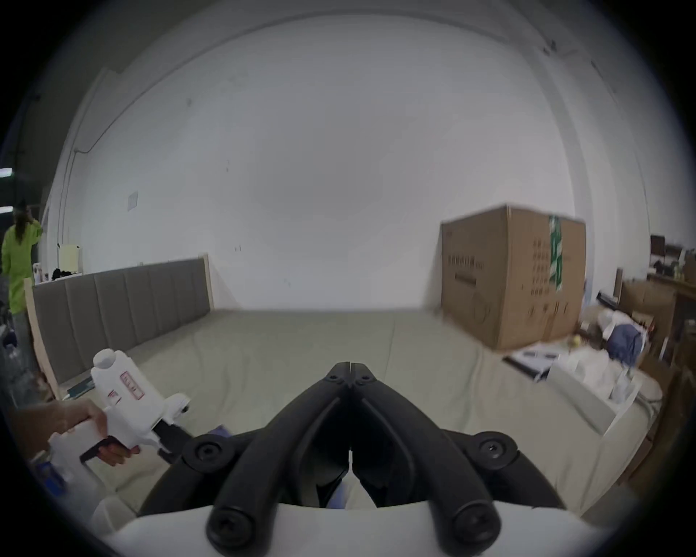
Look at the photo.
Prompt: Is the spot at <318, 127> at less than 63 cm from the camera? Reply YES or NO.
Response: NO

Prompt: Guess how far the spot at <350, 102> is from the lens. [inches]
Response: About 40.0 in

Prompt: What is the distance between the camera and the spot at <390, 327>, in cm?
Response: About 89.9 cm

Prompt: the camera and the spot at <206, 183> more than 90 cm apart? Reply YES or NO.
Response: YES

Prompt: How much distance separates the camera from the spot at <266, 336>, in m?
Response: About 0.815 m

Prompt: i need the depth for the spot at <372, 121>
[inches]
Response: About 40.7 in

